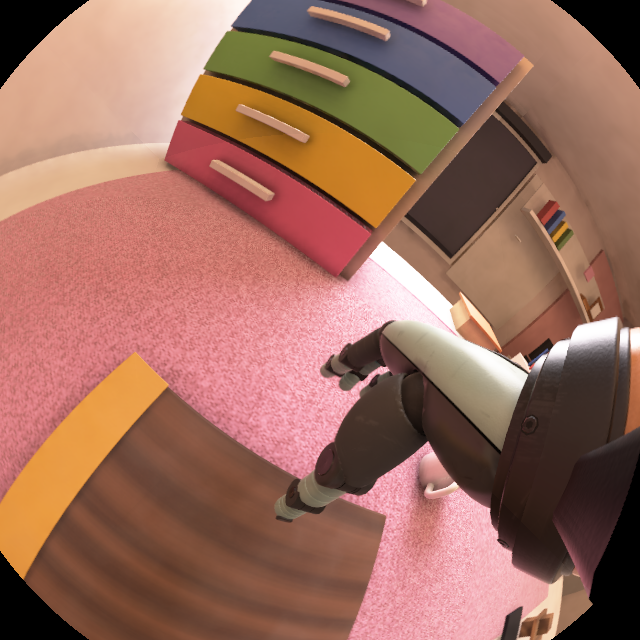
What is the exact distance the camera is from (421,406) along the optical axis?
0.215ft

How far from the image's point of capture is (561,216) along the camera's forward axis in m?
1.16

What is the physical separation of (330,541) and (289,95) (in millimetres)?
688

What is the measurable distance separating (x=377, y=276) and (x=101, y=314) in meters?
0.67

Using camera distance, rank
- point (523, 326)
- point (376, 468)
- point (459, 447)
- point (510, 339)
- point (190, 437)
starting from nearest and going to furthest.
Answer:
point (459, 447)
point (376, 468)
point (190, 437)
point (523, 326)
point (510, 339)

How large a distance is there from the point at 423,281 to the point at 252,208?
33.59 inches

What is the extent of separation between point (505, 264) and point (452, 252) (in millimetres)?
646

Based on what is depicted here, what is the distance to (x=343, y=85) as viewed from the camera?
0.926ft

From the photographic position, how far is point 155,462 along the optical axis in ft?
0.41

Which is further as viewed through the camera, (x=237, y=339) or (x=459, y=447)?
(x=237, y=339)

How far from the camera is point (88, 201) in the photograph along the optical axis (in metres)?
0.25

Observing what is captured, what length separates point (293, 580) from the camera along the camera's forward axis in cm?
10.7

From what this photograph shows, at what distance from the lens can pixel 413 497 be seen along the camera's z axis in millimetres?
258

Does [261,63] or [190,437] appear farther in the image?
[261,63]

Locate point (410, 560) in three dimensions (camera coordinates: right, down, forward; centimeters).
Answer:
(11.9, 31.7, 18.1)

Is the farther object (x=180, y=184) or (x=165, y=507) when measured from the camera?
(x=180, y=184)

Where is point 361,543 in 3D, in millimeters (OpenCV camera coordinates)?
(40, 216, 156)

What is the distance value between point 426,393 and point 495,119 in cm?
272.9

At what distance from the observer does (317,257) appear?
20.19 inches

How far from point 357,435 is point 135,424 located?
0.17m

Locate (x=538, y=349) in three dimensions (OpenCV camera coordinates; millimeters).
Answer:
(2150, 290, 1629)

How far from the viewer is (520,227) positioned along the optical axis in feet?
5.50

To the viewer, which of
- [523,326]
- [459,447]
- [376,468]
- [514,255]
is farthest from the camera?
[523,326]
